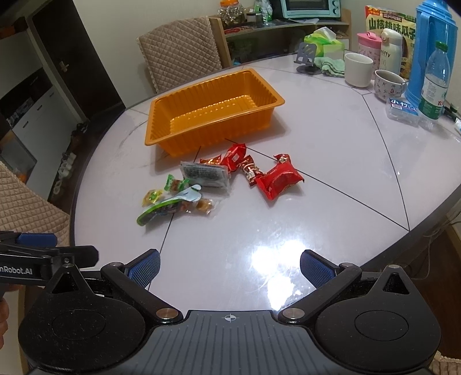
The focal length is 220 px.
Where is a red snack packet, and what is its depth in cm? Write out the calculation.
Location: (282, 176)
Endpoints: (261, 190), (295, 169)
Apparent size = √((295 - 261)² + (190 - 169)²) = 40 px
Real size ≈ 6.0 cm
Distance from the camera = focal length × real size / apparent size = 220 × 6.0 / 40 = 33.0 cm
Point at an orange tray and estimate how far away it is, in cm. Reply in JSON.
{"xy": [231, 106], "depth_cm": 50.9}
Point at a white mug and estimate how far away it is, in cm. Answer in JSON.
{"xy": [359, 65], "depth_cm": 41.0}
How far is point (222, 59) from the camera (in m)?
1.112
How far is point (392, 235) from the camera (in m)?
0.246
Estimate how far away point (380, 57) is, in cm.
40.8
